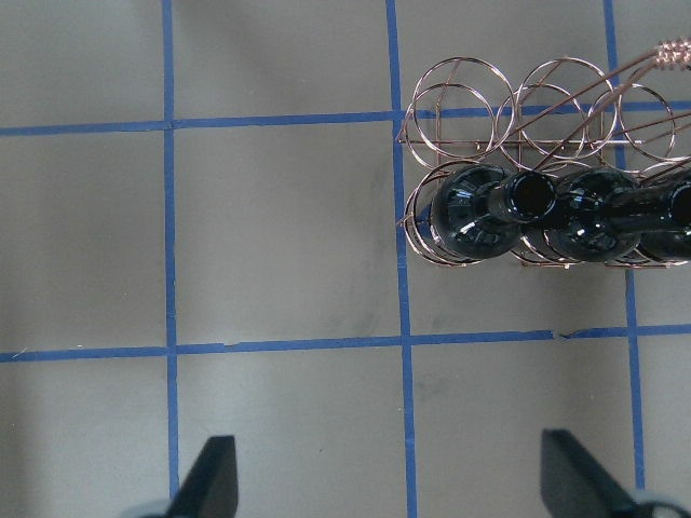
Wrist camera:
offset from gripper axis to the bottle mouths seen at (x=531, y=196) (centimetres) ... right by 8.9 / up by 8.2
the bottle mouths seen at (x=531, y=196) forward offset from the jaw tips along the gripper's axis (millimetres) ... 123
